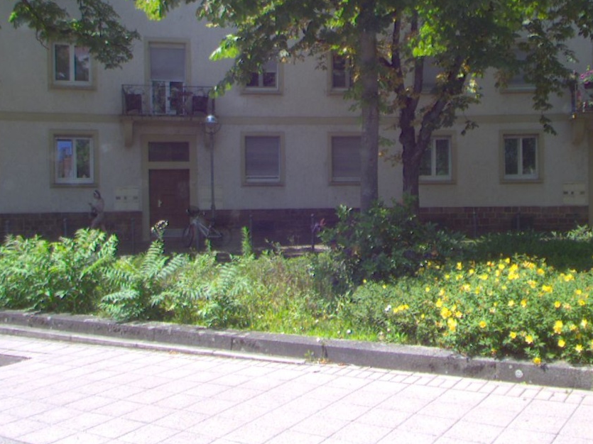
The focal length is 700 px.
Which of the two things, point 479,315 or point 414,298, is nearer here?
point 479,315

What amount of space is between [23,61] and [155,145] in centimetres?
476

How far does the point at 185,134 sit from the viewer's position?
2348cm

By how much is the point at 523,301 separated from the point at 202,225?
52.7ft

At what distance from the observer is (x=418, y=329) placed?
581 cm

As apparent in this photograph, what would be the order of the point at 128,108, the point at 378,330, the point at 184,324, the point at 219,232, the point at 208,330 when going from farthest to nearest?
the point at 128,108 > the point at 219,232 > the point at 184,324 > the point at 208,330 > the point at 378,330

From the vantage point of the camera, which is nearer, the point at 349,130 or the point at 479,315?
the point at 479,315

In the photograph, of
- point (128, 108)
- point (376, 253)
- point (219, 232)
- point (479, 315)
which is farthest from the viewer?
point (128, 108)

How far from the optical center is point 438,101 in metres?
19.7

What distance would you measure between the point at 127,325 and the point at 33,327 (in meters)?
1.45

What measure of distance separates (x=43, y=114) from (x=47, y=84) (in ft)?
3.11

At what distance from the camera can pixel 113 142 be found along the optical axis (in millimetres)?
22921

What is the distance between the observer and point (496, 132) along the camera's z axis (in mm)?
24070

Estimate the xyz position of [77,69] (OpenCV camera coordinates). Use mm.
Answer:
(-7160, -4791, 22846)

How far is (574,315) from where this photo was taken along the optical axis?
5.14 metres

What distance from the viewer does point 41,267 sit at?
8.88 metres

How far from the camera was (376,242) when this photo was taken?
797cm

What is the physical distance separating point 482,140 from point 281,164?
7.04 metres

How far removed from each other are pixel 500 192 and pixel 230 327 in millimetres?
18875

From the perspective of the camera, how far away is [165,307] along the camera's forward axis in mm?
7862

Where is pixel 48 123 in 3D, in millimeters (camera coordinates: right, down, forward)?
(-7898, -3005, 22305)

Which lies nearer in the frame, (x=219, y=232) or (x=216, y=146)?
(x=219, y=232)

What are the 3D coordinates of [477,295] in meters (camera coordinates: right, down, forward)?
(1.49, 0.58, 5.72)
